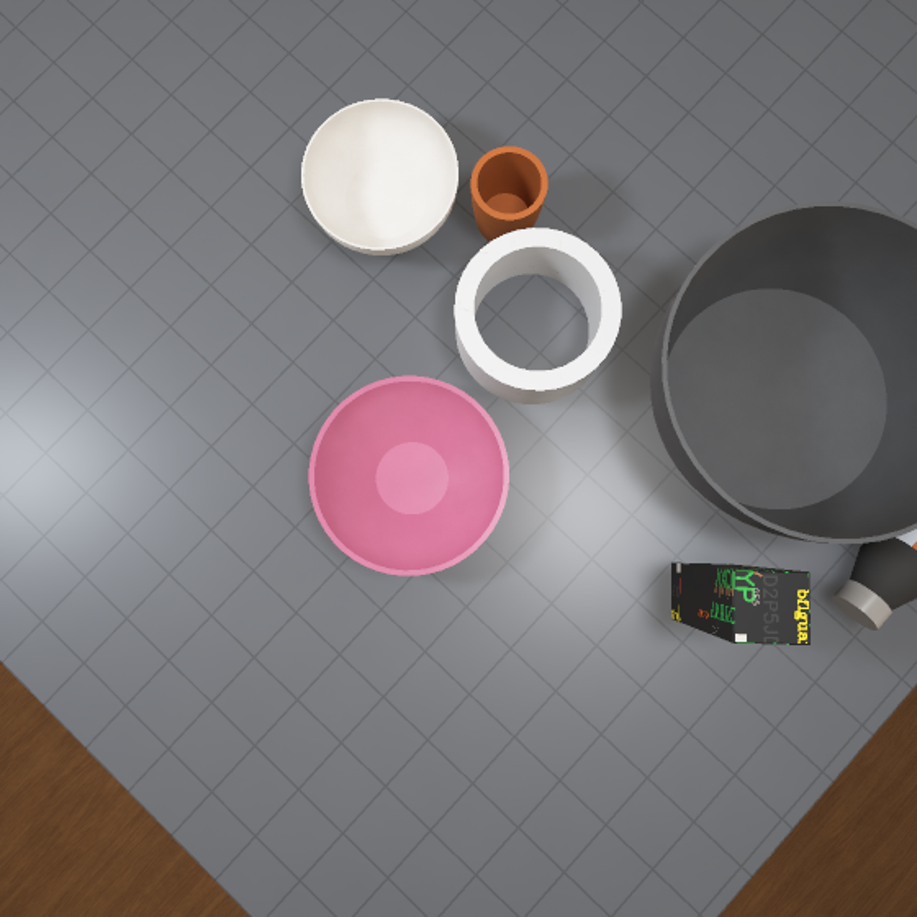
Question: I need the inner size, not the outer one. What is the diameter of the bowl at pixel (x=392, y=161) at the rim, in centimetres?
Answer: roughly 9.4 cm

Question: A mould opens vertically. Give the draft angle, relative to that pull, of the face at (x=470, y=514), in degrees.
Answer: roughly 51 deg

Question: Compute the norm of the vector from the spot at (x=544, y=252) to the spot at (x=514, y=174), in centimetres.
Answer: roughly 5.9 cm

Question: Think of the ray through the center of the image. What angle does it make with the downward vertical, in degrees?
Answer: roughly 6 deg

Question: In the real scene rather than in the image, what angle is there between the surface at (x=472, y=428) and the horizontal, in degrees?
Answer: roughly 42 deg

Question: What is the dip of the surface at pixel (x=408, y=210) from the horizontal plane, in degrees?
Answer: roughly 0 deg

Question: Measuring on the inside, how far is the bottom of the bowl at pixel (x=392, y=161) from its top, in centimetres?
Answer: roughly 3.6 cm

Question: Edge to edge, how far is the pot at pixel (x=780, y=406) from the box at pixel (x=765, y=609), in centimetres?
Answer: roughly 1.7 cm

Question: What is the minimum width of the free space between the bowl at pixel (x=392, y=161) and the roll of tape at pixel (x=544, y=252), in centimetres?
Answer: roughly 3.2 cm

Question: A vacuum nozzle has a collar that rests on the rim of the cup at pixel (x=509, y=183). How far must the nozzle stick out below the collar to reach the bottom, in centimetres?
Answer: roughly 4.8 cm

